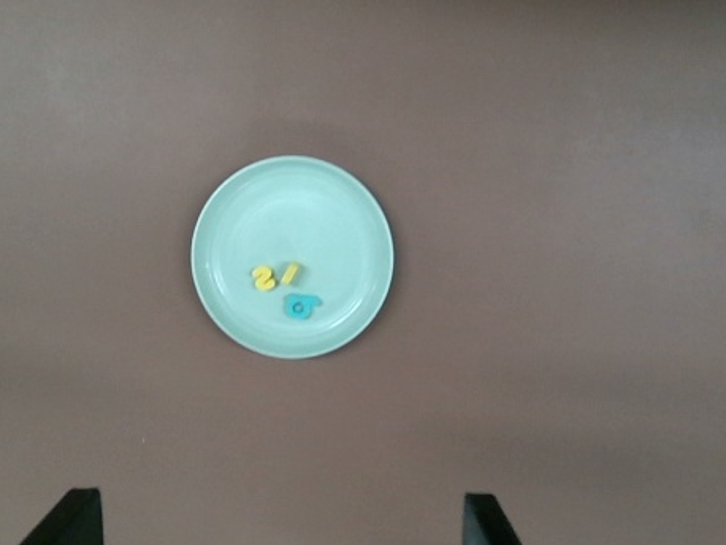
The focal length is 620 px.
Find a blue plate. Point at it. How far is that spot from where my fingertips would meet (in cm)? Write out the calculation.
Where the fingertips would meet: pixel (288, 506), depth ≈ 16.4 cm
Blue plate: pixel (281, 213), depth ≈ 61.7 cm
Ahead = object depth - fingertip depth = 61.7 - 16.4 = 45.3 cm
Right of the fingertips ≈ -3.7 cm
Down from the fingertips ≈ -13.0 cm
Distance = sqrt(ahead^2 + right^2 + down^2) = sqrt(45.3^2 + (-3.7)^2 + (-13.0)^2) = 47.3 cm
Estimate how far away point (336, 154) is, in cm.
61.2
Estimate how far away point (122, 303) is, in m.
0.64
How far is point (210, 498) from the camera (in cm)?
66.7
